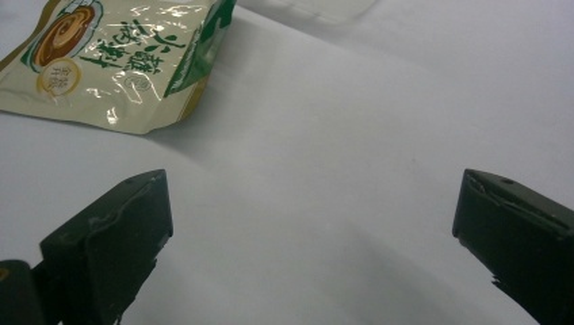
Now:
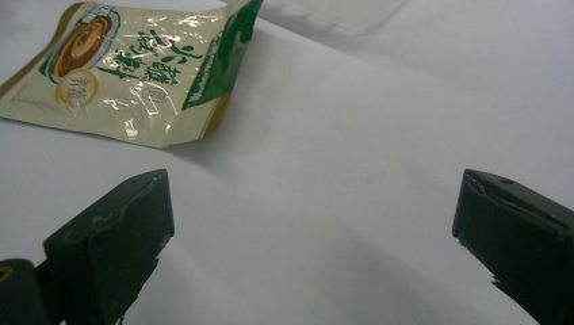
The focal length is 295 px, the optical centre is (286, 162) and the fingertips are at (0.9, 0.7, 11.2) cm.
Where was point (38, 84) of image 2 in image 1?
[19, 74]
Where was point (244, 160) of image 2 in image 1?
[226, 146]
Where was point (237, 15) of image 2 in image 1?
[218, 4]
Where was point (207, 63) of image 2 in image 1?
[190, 51]
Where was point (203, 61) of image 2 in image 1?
[186, 50]
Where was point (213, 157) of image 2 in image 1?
[193, 143]
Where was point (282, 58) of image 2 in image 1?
[264, 47]
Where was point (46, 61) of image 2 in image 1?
[28, 51]
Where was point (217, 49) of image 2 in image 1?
[199, 37]
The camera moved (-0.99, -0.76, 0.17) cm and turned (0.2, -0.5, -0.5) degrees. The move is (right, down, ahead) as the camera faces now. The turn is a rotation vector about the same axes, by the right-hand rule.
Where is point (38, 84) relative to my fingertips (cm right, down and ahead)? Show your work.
Same point in image 1: (19, 74)
Lens distortion: small
With the camera's turn undone = (19, 74) rotated by (-0.2, 0.5, 0.5) degrees = (25, 74)
Parallax in x = 25 - 38 = -13 px
Pixels from centre = 25 - 286 = -261 px
Depth = (focal length · move right - pixels from centre · move ahead) / parallax = (295 · (-0.99) - (-261) · 0.17) / (-13) = (-292.05 - (-44.37)) / (-13) = -247.68 / (-13) = 19.1 cm
Right of the camera ≈ -16.2 cm
Down from the camera ≈ -5.1 cm
From the fingertips = (right, down, depth) - fingertips = (-16.2, -5.1, 19.1) - (0.9, 0.7, 11.2) = (-17.1, -5.8, 7.9) cm
Would closing now pinch that exact spot? no
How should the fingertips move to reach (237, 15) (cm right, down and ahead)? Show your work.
Same point in image 1: (218, 4)
Lens distortion: small
With the camera's turn undone = (218, 4) rotated by (-0.2, 0.5, 0.5) degrees = (222, 5)
Parallax in x = 222 - 237 = -15 px
Pixels from centre = 222 - 286 = -64 px
Depth = (focal length · move right - pixels from centre · move ahead) / parallax = (295 · (-0.99) - (-64) · 0.17) / (-15) = (-292.05 - (-10.88)) / (-15) = -281.17 / (-15) = 18.7 cm
Right of the camera = (x - centre x) · depth / focal length = (237 - 286) · 18.7 / 295 = -3.1 cm
Down from the camera = (y - centre y) · depth / focal length = (15 - 162) · 18.7 / 295 = -9.3 cm
From the fingertips = (right, down, depth) - fingertips = (-3.1, -9.3, 18.7) - (0.9, 0.7, 11.2) = (-4.0, -10.0, 7.5) cm
Would closing now pinch that exact spot? no
